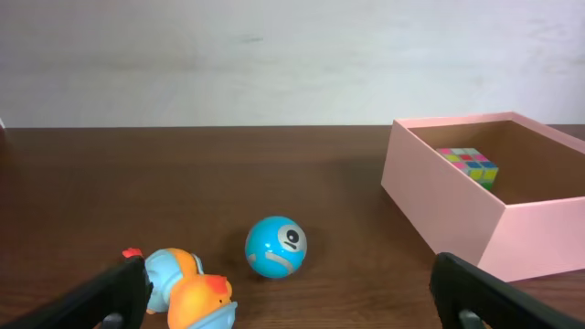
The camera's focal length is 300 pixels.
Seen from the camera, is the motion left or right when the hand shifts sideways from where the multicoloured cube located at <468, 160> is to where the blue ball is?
left

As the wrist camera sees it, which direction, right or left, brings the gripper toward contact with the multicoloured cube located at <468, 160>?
right

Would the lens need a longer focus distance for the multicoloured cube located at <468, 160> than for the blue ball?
yes

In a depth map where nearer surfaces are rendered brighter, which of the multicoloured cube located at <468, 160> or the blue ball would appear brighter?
the blue ball

